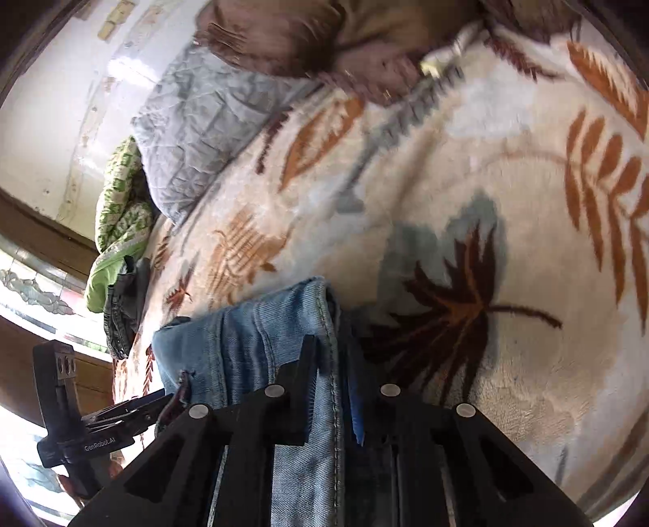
the spot at column 445, row 344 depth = 4 inches
the spot at column 343, row 126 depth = 10 inches
the spot at column 338, row 378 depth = 4 inches
the spot at column 341, row 447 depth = 4 inches
